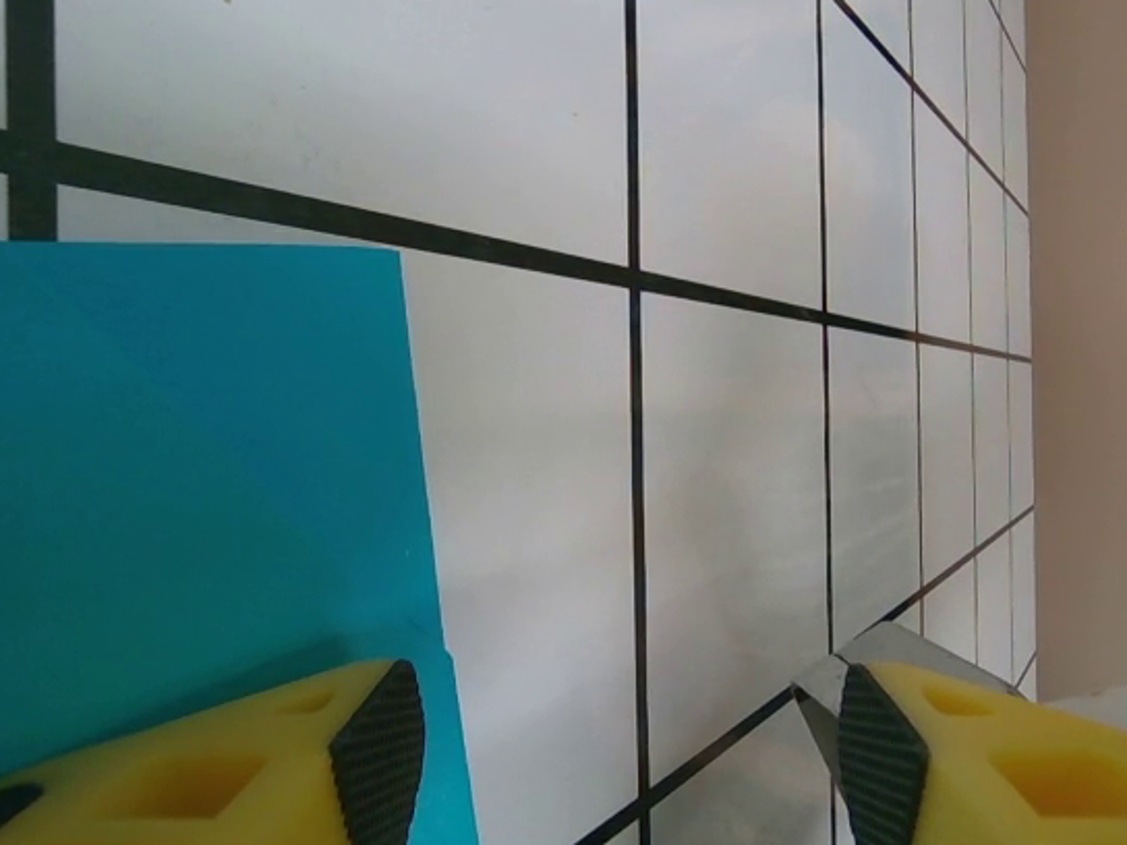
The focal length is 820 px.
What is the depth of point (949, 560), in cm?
35.8
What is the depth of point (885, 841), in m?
0.081
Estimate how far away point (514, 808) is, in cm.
12.6
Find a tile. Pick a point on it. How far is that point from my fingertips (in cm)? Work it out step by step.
Where the fingertips would meet: at (630, 698), depth ~ 9.4 cm
Tile: at (734, 394), depth ~ 19.0 cm
Ahead = object depth - fingertip depth = 19.0 - 9.4 = 9.6 cm
Right of the fingertips ~ 2.6 cm
Down from the fingertips ~ -3.6 cm
Distance = sqrt(ahead**2 + right**2 + down**2) = sqrt(9.6**2 + 2.6**2 + (-3.6)**2) = 10.6 cm
